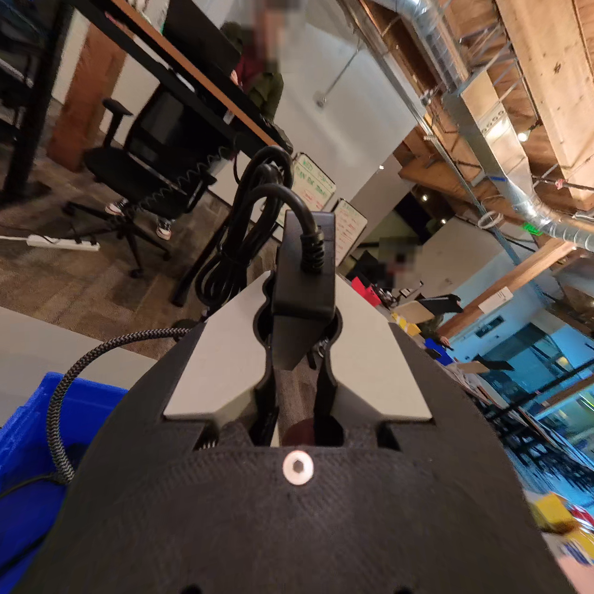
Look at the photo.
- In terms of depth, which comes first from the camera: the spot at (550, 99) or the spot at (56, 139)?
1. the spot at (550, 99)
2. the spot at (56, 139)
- 2
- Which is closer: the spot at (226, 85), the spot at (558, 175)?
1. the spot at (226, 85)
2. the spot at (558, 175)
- 1
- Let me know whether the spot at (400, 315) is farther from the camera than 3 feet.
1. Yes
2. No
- 1
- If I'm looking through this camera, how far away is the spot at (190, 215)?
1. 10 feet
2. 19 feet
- 1
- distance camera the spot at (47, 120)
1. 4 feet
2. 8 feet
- 2
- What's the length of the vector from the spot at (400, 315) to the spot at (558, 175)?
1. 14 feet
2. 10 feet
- 2
